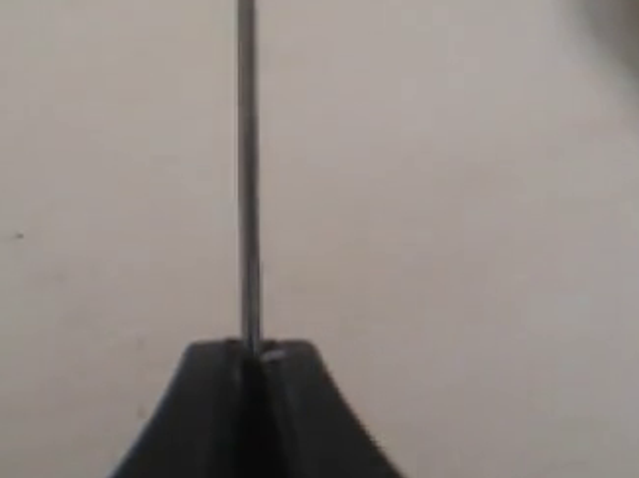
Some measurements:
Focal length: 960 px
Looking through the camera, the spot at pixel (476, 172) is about 25.4 centimeters away.
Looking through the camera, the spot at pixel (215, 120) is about 26.7 centimeters away.
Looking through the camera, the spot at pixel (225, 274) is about 24.6 centimeters away.
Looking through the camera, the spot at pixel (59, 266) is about 25.0 centimeters away.
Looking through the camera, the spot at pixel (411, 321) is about 23.7 centimeters away.
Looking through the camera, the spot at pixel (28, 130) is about 27.0 centimeters away.
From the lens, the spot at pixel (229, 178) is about 25.9 centimeters away.
